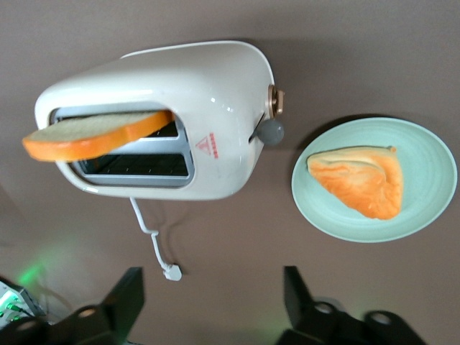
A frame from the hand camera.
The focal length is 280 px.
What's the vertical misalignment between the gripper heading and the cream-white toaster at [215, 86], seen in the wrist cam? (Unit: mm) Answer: up 113 millimeters
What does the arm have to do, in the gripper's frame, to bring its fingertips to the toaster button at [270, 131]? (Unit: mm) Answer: right 42 millimeters, then up 77 millimeters, then forward 99 millimeters
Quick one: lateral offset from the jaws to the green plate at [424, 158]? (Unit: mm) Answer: right 250 millimeters
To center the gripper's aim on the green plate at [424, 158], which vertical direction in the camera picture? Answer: up
